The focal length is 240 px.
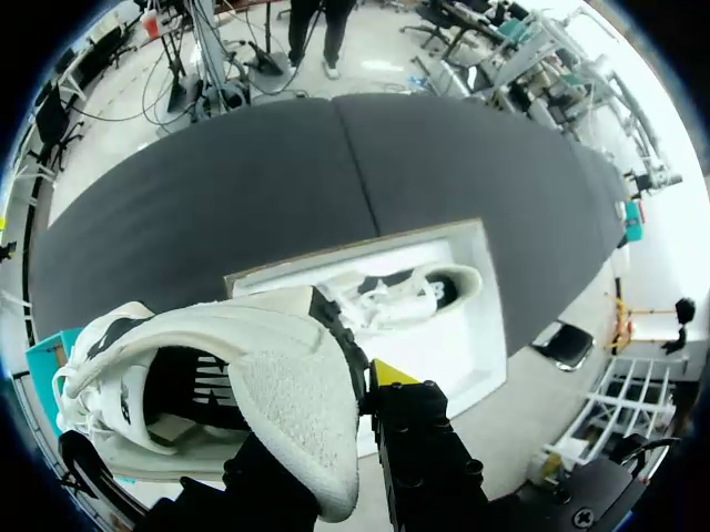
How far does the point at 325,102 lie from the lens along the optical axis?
0.408 m

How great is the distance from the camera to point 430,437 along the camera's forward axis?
0.196 ft

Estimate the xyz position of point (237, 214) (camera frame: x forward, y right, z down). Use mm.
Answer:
(352, -198, -97)

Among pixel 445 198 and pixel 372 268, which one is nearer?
pixel 372 268

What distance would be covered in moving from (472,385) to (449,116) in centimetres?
62.1

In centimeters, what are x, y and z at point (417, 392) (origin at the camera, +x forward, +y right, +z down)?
(8.5, 2.6, 5.0)

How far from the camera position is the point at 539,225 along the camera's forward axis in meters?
0.512

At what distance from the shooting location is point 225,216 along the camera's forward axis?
0.347 meters

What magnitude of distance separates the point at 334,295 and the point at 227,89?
49.66 inches

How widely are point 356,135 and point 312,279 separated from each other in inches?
11.70

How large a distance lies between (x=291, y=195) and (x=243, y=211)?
0.283 feet

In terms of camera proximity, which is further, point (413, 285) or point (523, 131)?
point (523, 131)

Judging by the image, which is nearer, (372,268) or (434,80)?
(372,268)

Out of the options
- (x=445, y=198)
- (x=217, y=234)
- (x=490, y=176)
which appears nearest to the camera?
(x=217, y=234)

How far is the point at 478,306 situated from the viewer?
37.5 centimetres

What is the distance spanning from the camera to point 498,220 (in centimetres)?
47.0

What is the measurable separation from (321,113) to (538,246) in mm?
641

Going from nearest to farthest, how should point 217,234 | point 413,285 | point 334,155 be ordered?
point 413,285 → point 217,234 → point 334,155

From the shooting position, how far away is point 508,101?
121.1 centimetres

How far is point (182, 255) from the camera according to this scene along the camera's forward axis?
0.324 m

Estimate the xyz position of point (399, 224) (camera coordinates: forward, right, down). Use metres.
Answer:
(0.410, 0.080, -0.085)

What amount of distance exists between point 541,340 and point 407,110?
0.887 meters

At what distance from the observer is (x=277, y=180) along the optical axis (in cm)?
37.2
